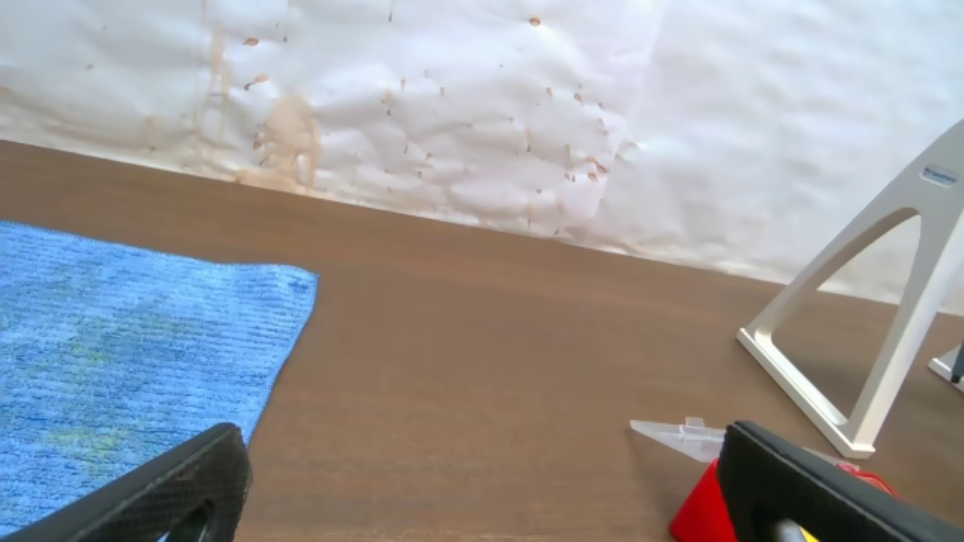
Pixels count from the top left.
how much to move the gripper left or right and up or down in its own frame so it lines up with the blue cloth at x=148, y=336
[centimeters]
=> Left 23.1 cm, then down 11.0 cm
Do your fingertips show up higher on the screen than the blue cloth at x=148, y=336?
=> No
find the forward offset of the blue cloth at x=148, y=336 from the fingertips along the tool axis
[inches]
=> 7.4 in
